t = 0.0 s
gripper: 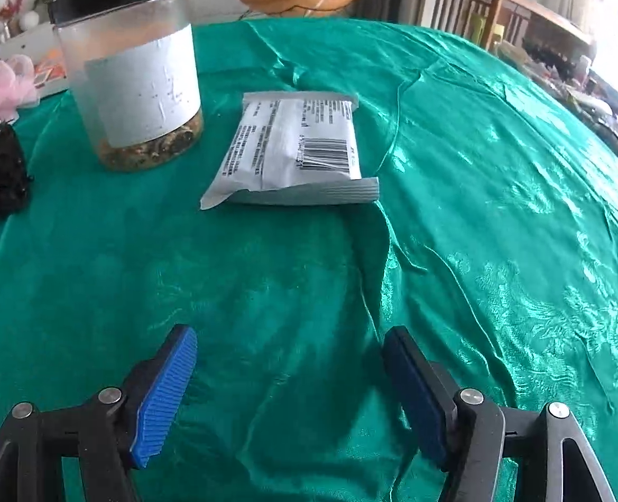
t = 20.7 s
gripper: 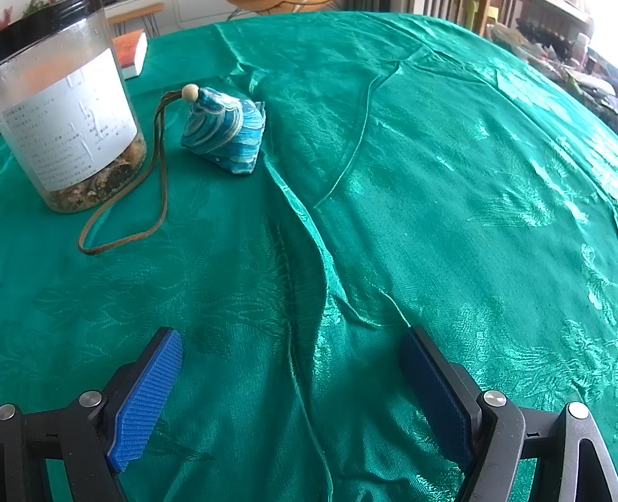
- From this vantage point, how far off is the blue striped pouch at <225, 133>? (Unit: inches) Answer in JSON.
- {"result_in": 6.1}
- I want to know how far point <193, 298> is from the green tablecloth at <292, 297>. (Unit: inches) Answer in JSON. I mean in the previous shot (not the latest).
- {"result_in": 1.6}
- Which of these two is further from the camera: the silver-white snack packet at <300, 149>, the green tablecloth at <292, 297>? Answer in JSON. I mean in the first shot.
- {"result": "silver-white snack packet"}
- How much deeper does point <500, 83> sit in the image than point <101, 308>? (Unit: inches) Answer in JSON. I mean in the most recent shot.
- {"result_in": 6.1}
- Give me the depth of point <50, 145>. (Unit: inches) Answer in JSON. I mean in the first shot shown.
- {"result_in": 7.6}
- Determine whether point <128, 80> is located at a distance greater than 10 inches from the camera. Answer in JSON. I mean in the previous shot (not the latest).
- {"result": false}
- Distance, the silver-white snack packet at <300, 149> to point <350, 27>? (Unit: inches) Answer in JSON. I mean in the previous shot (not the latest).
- {"result_in": 16.0}
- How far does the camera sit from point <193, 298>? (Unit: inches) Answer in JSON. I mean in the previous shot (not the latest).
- {"result_in": 5.1}
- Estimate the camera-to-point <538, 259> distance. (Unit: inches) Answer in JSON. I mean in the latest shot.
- {"result_in": 5.6}
